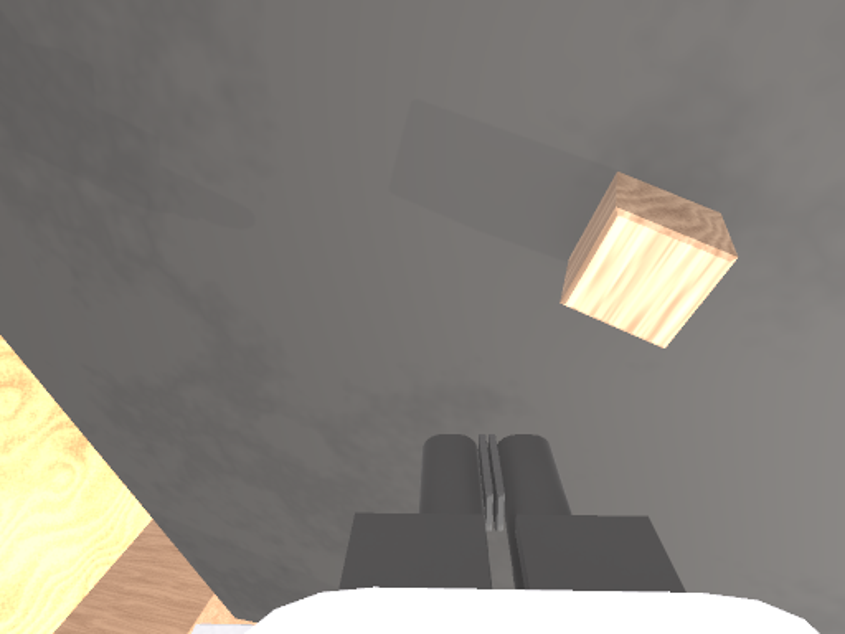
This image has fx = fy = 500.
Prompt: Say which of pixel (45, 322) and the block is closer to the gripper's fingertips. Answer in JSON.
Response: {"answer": "block"}

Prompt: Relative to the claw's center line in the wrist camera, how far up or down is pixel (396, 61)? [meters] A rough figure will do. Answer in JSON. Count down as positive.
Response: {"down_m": -0.08}

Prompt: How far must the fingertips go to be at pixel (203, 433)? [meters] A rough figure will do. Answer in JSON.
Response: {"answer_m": 0.19}

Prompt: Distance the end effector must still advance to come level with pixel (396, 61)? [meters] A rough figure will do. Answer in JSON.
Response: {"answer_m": 0.05}

